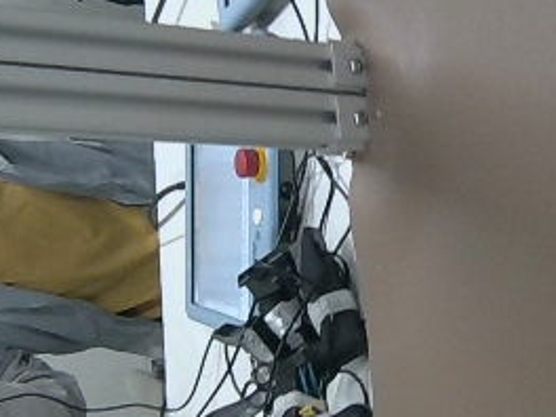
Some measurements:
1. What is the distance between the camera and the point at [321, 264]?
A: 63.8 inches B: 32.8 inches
B: 32.8 inches
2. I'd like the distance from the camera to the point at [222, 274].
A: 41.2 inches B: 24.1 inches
A: 41.2 inches
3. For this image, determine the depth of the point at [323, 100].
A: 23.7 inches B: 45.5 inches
A: 23.7 inches
